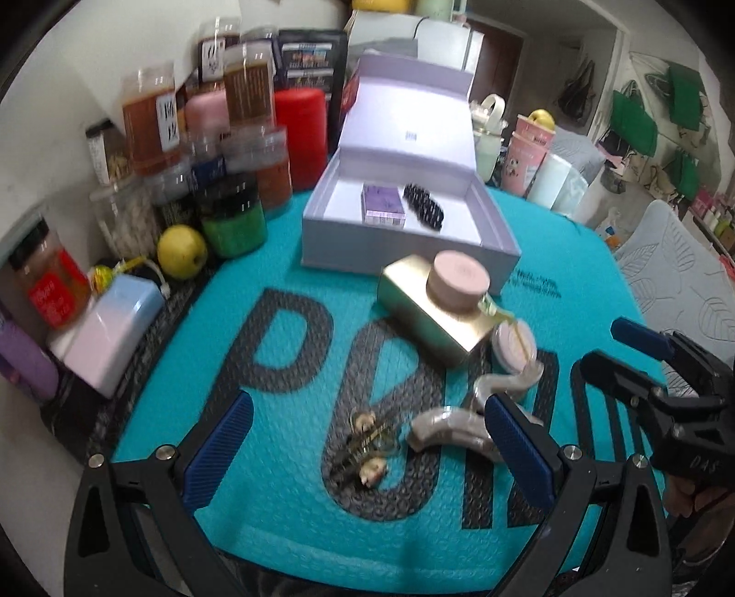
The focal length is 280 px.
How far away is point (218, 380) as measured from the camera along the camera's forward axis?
0.20 meters

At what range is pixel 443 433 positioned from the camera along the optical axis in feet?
0.55

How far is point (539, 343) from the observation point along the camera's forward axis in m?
0.26

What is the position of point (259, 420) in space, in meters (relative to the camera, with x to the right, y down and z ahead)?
(-0.075, 0.078, 0.181)

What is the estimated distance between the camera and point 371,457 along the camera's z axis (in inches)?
6.09

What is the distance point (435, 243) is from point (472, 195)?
21.2 centimetres

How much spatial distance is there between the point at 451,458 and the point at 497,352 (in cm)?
10.0

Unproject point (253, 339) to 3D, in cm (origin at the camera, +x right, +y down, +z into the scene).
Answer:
(-9.4, 2.4, 22.4)

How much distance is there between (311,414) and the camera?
0.622ft

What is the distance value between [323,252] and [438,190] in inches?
10.38

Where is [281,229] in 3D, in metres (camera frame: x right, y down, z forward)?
(-0.102, -0.098, 0.323)

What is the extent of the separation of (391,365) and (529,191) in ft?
1.73

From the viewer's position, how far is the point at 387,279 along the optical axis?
238mm

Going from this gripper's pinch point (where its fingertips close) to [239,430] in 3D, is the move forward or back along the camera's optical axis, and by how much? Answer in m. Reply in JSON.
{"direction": "back", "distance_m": 0.037}

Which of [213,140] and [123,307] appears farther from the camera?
[213,140]

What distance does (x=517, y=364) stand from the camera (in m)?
0.22

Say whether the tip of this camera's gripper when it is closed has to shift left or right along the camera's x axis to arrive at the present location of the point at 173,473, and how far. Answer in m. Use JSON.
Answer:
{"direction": "left", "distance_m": 0.054}

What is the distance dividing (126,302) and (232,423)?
0.21 metres

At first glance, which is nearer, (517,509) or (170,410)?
(517,509)

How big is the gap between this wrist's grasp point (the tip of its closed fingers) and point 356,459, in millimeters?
61

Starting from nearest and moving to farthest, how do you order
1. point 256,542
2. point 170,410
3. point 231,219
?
point 256,542 → point 170,410 → point 231,219

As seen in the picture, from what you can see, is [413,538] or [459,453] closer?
[413,538]

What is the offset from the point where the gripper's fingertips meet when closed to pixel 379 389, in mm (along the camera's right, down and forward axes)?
(11, 26, 80)

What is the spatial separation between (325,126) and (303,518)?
450 mm

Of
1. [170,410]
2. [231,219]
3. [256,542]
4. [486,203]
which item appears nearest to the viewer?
[256,542]

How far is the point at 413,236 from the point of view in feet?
0.82

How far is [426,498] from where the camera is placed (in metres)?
0.16
